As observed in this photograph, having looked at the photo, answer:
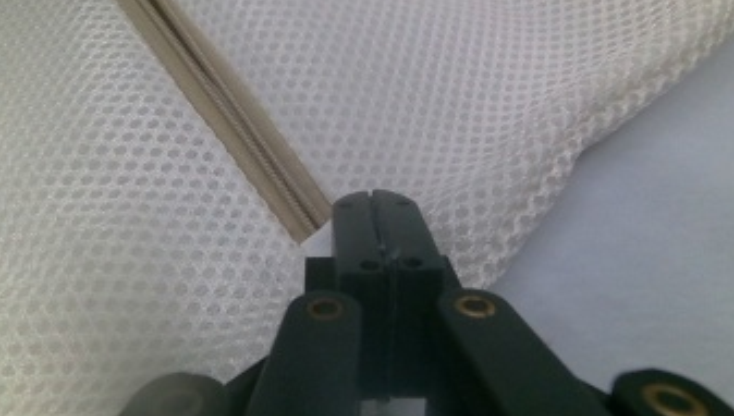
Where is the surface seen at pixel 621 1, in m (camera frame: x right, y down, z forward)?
(0.079, -0.065, 0.153)

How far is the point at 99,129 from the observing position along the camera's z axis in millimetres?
101

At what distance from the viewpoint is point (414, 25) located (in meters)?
0.152

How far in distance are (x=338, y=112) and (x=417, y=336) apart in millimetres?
77

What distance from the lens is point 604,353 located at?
4.15 inches

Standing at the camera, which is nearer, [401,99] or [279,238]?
[279,238]

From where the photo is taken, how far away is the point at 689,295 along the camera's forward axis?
0.370 feet

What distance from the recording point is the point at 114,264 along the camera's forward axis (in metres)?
0.087

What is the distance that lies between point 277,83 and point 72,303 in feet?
0.268

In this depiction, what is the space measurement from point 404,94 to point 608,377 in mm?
87

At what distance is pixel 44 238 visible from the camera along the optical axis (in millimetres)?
89

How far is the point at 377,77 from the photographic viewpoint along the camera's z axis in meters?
0.141

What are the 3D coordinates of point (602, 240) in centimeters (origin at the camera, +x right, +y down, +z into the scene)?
(5.7, 0.8, 12.0)

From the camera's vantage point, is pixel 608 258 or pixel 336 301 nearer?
pixel 336 301

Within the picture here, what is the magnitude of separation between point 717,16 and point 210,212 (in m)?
0.149

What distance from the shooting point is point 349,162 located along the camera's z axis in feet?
0.380

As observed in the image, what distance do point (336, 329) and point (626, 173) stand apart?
0.102m

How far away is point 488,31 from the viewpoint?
0.502 feet

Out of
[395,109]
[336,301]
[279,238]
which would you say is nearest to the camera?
[336,301]

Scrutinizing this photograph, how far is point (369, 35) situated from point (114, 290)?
105mm

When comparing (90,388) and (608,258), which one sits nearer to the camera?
(90,388)

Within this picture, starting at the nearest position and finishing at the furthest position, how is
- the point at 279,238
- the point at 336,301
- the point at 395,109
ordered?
1. the point at 336,301
2. the point at 279,238
3. the point at 395,109

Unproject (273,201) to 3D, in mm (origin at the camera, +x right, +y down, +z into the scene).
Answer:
(-20, -1, 101)
